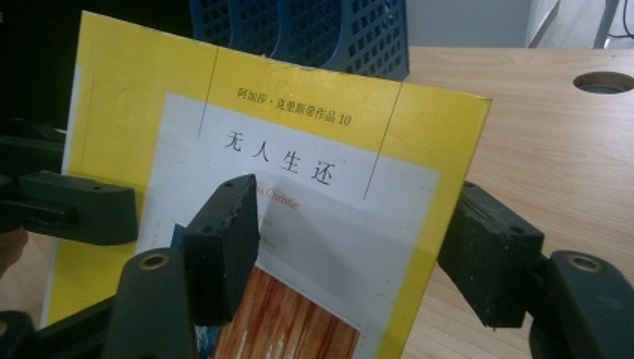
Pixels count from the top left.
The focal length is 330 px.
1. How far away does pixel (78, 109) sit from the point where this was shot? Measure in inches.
5.6
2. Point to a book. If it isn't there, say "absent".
(310, 103)
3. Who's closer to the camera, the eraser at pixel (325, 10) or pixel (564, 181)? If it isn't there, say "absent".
absent
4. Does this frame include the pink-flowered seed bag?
nope
